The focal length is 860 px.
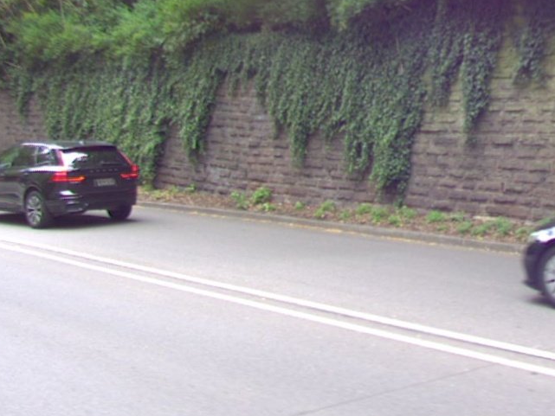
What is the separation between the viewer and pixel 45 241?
54.0 ft

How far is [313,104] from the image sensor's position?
57.5 ft

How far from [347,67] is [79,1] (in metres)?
12.0

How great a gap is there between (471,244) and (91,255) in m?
5.85

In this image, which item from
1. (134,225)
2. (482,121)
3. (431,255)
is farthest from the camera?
(134,225)

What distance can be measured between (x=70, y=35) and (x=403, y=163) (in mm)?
13034

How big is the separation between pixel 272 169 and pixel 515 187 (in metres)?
7.11

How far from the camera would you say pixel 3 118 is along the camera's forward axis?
2897 centimetres

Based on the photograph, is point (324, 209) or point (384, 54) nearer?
point (384, 54)

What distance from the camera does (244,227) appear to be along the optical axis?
1706 centimetres

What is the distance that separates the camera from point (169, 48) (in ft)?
71.5

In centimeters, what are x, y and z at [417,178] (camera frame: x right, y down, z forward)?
(248, -49, 1520)

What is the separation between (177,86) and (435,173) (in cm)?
948

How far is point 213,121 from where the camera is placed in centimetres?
2133

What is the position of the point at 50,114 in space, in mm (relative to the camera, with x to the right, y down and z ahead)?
(-6291, -2654, 26871)

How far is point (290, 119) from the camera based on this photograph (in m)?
18.2

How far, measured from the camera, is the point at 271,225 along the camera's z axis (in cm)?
1738

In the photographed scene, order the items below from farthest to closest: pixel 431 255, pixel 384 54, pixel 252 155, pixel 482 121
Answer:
pixel 252 155, pixel 384 54, pixel 482 121, pixel 431 255

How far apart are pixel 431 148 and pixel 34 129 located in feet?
53.4

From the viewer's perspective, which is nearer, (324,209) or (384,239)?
(384,239)

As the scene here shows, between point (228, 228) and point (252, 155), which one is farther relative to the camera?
point (252, 155)

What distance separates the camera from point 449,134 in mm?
14499

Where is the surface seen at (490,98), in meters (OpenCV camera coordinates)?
(3.43, -1.72, 13.63)
